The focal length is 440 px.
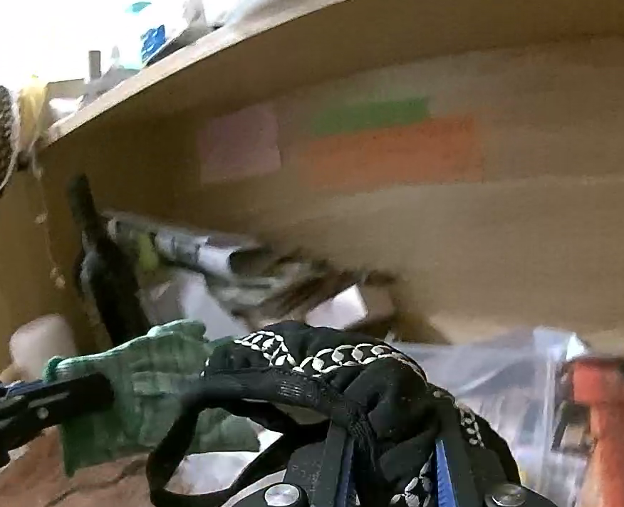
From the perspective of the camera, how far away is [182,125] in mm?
603

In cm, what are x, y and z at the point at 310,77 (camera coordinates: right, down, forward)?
(-0.7, -18.4, 43.6)

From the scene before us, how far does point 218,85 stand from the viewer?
0.387 meters

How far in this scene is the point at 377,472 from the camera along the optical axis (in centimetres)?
9.2

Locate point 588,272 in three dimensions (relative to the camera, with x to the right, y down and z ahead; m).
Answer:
(0.261, 0.012, 0.359)

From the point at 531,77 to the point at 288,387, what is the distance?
1.197 ft

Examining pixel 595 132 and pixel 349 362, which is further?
pixel 595 132

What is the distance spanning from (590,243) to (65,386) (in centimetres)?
42.0

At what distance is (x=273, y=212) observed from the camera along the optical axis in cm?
55.7

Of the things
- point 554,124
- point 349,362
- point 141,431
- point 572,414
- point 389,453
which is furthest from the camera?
point 554,124

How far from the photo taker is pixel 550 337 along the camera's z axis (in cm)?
38.8

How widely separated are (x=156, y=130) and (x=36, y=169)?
19.9 centimetres

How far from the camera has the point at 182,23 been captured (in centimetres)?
31.4

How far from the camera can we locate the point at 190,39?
274 mm

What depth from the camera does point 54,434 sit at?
417 mm

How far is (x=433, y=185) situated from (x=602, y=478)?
12.35 inches

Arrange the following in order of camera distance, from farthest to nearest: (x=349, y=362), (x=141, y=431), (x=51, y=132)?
(x=51, y=132) → (x=141, y=431) → (x=349, y=362)

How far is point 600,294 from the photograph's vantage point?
35.6 centimetres

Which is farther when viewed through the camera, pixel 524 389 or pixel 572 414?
pixel 524 389

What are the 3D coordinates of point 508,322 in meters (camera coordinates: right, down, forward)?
(0.203, 0.070, 0.421)

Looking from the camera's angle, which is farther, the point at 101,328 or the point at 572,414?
the point at 101,328

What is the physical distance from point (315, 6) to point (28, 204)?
0.435m

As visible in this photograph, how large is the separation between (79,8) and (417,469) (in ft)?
2.692
